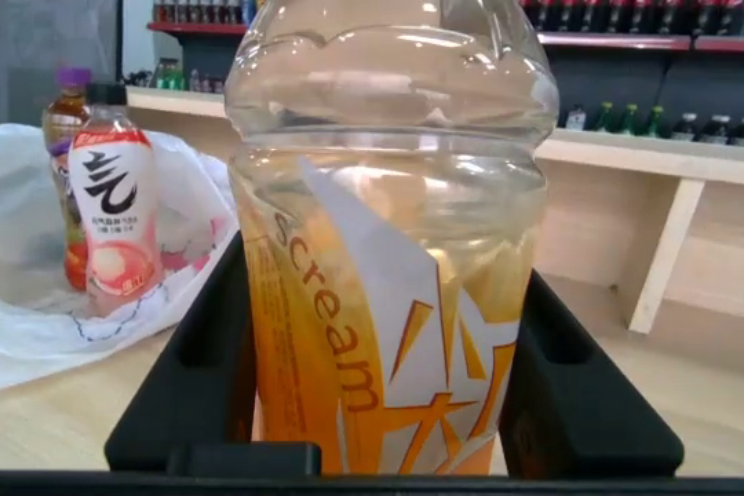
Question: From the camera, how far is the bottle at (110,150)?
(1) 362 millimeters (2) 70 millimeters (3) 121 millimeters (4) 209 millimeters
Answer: (1) 362 millimeters

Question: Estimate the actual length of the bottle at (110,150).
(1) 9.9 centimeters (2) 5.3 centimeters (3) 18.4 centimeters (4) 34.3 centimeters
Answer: (3) 18.4 centimeters

